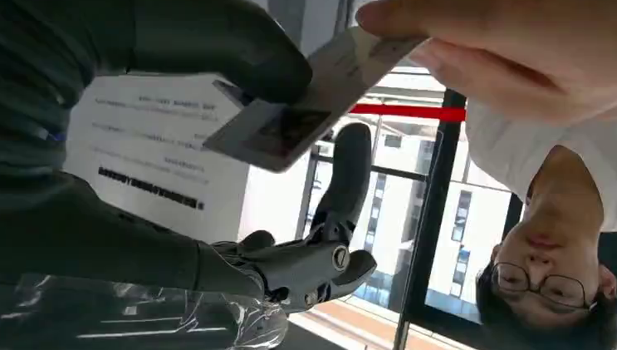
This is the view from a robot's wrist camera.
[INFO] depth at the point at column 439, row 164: 11.1ft
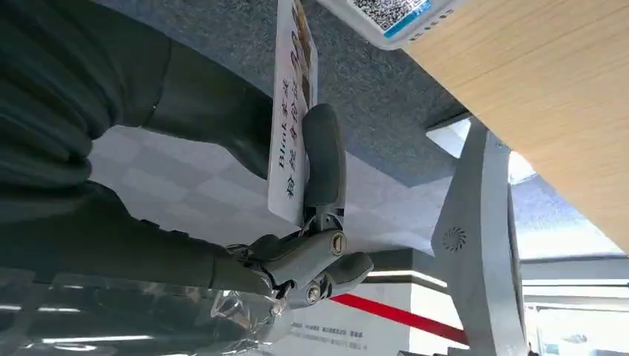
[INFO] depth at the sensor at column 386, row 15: 0.4ft
